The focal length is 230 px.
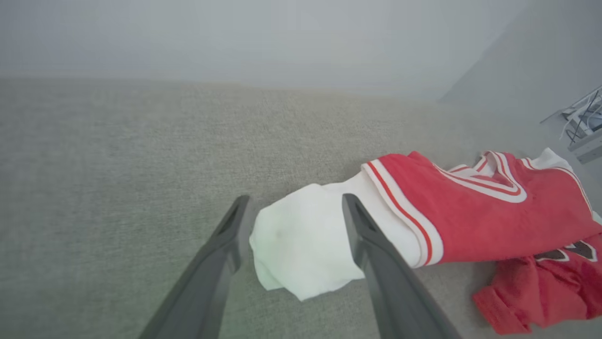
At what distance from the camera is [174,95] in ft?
0.778

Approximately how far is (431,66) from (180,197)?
0.580m

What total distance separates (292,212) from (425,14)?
46.1cm

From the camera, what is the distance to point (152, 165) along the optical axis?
0.183 meters

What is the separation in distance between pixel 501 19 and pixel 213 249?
67.1 centimetres

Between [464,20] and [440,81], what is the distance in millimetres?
152

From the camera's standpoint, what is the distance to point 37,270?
0.128m

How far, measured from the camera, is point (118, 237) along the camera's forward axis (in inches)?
5.85

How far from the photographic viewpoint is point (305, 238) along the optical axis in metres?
0.143

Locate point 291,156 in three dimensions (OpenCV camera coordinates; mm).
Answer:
(-7, -5, 227)

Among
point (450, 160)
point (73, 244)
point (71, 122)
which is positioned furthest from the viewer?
point (450, 160)

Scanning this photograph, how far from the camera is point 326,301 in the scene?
0.522 ft

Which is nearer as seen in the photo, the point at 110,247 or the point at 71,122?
the point at 110,247

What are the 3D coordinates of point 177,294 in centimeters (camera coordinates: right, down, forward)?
(-3.2, 3.5, 6.0)

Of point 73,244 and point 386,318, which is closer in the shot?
point 386,318

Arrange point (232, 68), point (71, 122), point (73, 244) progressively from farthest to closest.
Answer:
1. point (232, 68)
2. point (71, 122)
3. point (73, 244)

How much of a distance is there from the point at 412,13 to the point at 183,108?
41.8 cm

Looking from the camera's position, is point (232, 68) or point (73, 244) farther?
point (232, 68)

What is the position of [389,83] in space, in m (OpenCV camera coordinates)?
(0.208, -0.181, 0.537)

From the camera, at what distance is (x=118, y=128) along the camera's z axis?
195 millimetres

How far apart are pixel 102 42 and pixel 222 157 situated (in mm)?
301

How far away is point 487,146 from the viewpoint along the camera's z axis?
36.2cm

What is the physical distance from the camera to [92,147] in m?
0.179
